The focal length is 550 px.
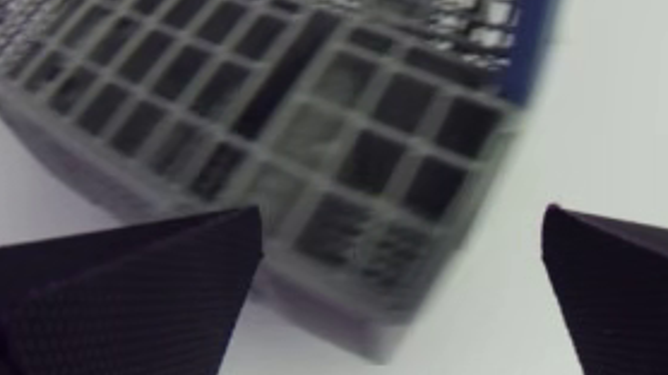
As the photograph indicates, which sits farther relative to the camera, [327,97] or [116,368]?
[327,97]

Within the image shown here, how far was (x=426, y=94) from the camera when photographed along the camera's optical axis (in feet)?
0.477

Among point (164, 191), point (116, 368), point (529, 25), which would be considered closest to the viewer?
point (116, 368)

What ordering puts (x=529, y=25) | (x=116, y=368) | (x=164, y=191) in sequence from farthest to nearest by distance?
(x=164, y=191), (x=529, y=25), (x=116, y=368)

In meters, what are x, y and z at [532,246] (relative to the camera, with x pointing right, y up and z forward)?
(0.091, -0.030, 0.243)

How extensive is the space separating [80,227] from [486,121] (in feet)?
0.698

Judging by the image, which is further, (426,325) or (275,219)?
(426,325)

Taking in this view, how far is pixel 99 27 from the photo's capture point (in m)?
0.162

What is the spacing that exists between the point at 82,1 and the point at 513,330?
216 mm

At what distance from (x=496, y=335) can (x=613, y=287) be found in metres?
0.162

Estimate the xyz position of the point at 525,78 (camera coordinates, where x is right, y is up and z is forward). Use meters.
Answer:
(0.050, 0.028, 0.135)

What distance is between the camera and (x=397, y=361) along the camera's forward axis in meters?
0.226

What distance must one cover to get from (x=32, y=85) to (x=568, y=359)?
0.235 meters

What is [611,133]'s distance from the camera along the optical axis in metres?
0.266

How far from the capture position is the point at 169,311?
3.01 inches

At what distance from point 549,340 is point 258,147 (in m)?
0.162

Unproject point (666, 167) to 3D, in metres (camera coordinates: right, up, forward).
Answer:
(0.176, 0.004, 0.254)

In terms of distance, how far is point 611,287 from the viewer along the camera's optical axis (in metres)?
0.077

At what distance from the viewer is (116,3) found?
0.166m

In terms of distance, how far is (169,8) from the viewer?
0.162 m

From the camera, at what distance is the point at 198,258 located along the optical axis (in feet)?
0.279

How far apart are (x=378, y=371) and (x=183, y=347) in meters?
0.158
